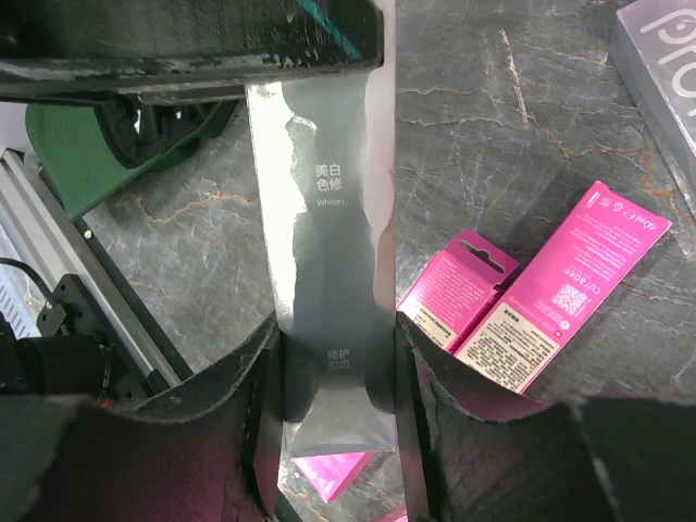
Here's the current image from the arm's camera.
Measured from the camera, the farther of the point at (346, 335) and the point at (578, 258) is the point at (578, 258).
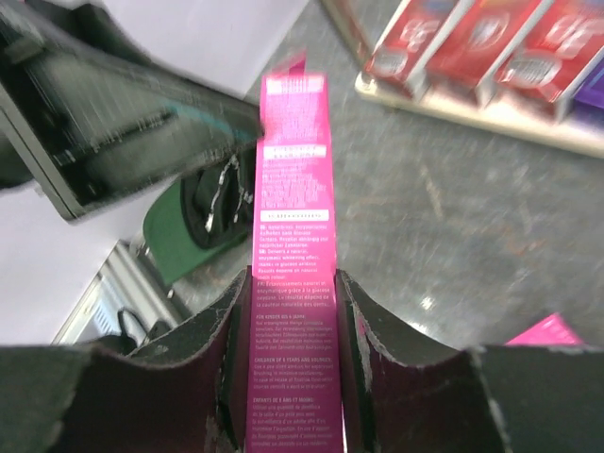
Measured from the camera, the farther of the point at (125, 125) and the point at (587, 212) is the point at (587, 212).
